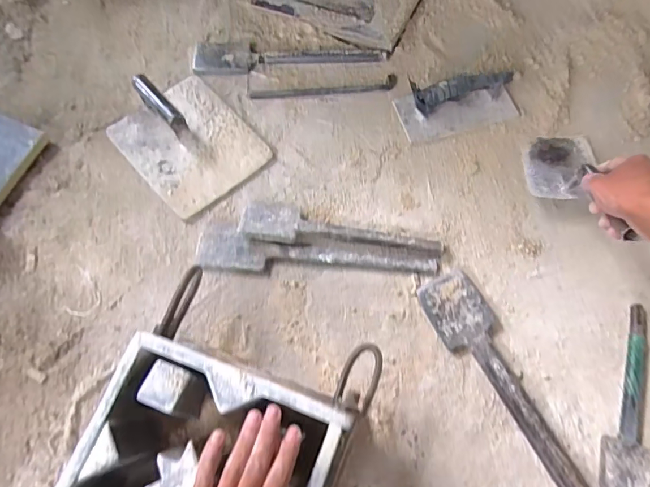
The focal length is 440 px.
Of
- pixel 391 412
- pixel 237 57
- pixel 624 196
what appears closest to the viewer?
pixel 624 196

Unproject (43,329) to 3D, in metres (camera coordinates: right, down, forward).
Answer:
(-0.367, 0.112, 0.609)

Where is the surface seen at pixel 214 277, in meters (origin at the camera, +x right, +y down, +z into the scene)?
(-0.147, 0.046, 0.606)

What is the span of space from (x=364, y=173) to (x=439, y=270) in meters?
0.182

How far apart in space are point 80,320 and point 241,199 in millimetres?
262

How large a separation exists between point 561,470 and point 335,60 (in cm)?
65.9

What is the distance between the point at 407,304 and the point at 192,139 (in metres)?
0.403

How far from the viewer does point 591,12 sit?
734 mm

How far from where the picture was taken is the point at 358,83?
0.713 m

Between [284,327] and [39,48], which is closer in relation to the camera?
[284,327]

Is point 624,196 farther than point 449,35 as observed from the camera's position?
No

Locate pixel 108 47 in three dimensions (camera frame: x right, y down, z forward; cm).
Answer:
(-35.7, -32.5, 76.2)

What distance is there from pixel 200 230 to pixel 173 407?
0.266 m

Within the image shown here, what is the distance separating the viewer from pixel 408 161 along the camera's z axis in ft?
2.162

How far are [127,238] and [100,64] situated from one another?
319 millimetres

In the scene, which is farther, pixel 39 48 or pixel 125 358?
pixel 39 48

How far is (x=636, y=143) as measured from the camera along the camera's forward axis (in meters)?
0.644

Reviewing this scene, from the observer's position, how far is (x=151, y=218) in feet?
2.111

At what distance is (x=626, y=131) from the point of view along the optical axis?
2.144ft

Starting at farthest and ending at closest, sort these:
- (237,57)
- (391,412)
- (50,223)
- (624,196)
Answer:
(237,57) → (50,223) → (391,412) → (624,196)

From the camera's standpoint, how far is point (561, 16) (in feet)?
2.443

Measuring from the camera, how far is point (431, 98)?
633 mm

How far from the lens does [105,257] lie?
629 mm
